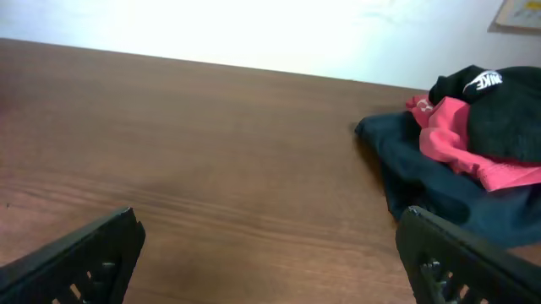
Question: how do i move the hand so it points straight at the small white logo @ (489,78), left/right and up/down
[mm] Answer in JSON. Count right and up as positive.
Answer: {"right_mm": 252, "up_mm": 17}

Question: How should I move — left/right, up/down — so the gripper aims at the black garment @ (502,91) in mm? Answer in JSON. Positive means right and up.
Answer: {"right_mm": 252, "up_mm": 8}

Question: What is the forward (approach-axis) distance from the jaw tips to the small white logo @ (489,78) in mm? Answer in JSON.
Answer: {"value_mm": 248}

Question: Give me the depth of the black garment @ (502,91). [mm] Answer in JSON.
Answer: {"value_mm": 294}

